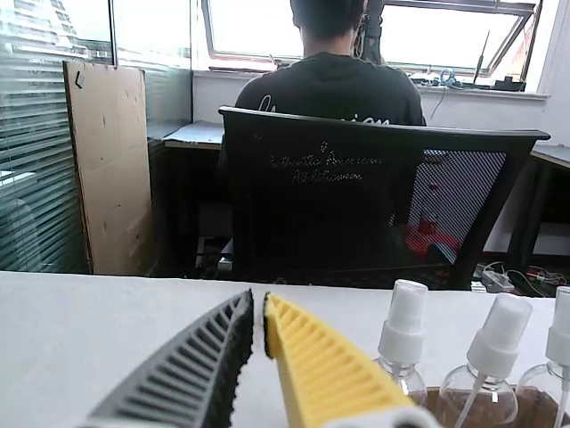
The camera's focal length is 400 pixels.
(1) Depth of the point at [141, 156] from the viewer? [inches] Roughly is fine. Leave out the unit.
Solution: 53
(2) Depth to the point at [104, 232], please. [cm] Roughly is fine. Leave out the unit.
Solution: 111
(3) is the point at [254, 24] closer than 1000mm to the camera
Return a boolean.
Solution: false
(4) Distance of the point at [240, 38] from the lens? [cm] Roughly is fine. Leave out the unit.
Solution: 218
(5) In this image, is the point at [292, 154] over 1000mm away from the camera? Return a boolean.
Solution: false
